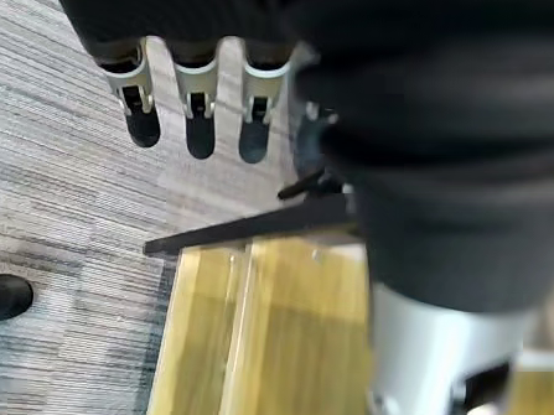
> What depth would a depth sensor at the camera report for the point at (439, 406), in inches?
2.7 inches
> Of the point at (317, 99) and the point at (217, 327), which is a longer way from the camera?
the point at (217, 327)
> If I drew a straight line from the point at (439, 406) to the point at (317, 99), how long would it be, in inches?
2.2 inches
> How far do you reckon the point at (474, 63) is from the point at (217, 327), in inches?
21.1 inches
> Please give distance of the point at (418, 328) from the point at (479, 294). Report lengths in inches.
0.4 inches
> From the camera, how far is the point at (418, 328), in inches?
2.5 inches
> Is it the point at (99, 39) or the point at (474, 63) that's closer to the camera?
the point at (474, 63)
